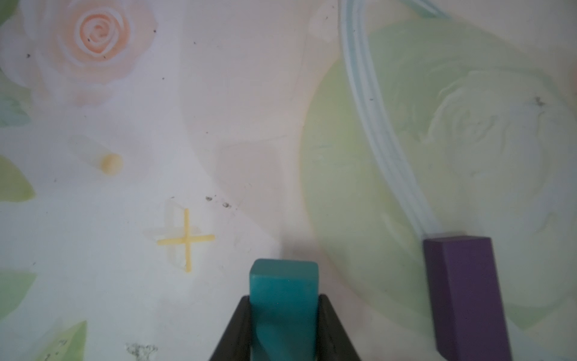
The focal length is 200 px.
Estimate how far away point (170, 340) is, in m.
0.11
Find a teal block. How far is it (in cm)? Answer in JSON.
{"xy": [283, 298], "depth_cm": 8.3}
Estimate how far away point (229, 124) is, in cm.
12.8
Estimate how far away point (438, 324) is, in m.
0.11
